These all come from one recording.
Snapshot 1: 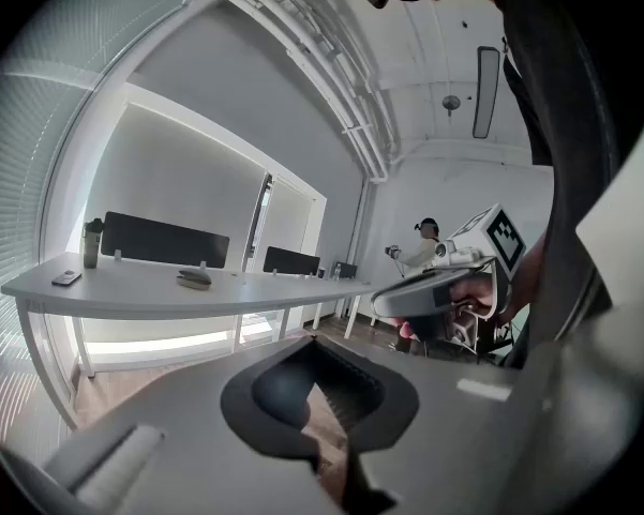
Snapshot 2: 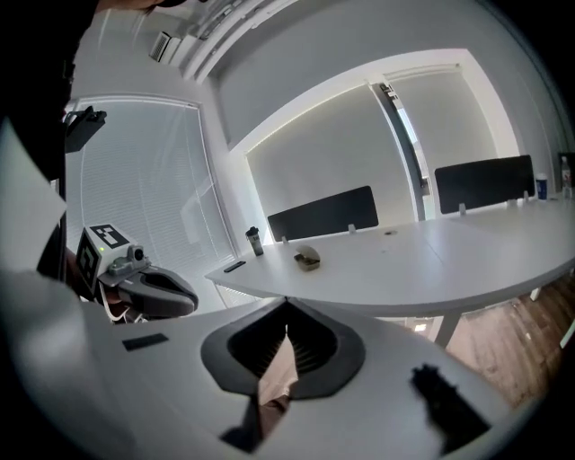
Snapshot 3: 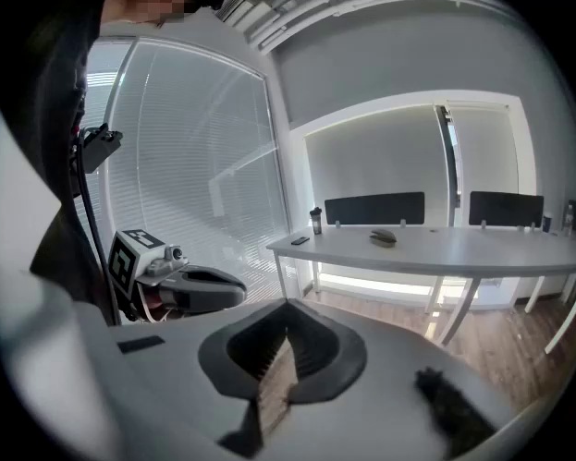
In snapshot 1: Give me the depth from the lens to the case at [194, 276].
about 0.606 metres

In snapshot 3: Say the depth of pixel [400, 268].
about 0.484 metres

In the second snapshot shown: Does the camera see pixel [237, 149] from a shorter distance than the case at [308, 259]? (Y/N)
N

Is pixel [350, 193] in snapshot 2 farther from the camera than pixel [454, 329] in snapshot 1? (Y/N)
Y

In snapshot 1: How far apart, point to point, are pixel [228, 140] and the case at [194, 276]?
about 1.143 metres

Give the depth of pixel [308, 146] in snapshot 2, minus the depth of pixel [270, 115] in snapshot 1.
-0.231 metres

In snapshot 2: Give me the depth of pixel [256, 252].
about 0.972 metres

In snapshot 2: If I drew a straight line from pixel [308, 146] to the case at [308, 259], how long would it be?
about 0.902 metres

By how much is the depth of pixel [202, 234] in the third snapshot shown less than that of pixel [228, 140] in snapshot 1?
0.300 metres

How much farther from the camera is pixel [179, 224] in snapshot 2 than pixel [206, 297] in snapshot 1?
0.267 metres

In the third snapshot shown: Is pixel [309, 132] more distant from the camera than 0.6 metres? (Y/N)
Y

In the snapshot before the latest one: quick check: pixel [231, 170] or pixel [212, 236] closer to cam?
pixel [212, 236]

